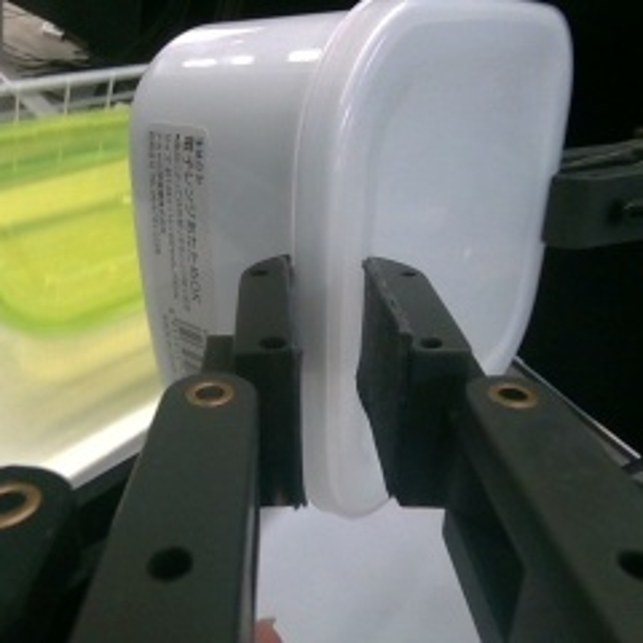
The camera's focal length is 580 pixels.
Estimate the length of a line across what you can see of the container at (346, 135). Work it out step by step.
Physical size ~ 13.0 cm
Opposite edges: (140, 257), (539, 257)
Size in pixels = 539 - 140 = 399 px
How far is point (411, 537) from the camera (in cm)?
47.0
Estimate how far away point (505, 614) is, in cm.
6.7
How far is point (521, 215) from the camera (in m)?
0.18
